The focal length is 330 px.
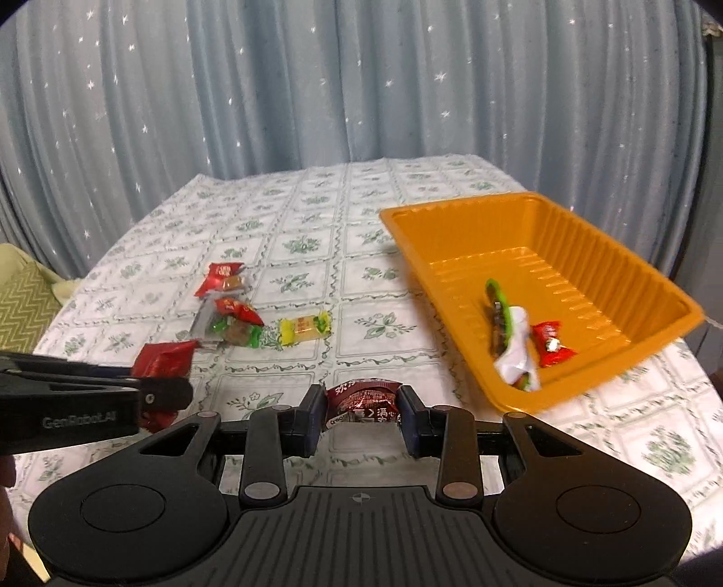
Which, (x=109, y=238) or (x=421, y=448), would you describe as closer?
(x=421, y=448)

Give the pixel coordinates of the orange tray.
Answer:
(452, 244)

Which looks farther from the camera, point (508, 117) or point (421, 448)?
point (508, 117)

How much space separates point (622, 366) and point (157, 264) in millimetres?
581

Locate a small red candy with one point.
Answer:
(551, 343)

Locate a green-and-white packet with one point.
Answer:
[509,334]

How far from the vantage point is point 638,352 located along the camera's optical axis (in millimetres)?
160

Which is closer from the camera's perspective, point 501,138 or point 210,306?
point 210,306

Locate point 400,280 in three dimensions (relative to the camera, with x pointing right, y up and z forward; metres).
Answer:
(0.043, 0.034, 0.361)

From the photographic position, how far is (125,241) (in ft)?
1.887

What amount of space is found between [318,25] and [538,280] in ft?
2.437

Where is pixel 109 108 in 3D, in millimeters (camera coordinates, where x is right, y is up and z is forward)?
(-745, 607, 656)

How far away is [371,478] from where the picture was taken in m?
0.194

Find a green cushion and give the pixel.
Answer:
(23, 303)

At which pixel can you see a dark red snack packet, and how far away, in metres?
(364,400), 0.132 metres

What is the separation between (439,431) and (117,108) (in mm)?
1134

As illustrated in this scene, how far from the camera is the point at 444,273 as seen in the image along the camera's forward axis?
361mm

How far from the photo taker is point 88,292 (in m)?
0.436

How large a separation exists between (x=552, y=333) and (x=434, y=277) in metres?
0.110

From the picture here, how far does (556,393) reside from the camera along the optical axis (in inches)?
5.99

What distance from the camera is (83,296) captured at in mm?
426

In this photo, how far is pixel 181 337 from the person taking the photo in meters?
0.322
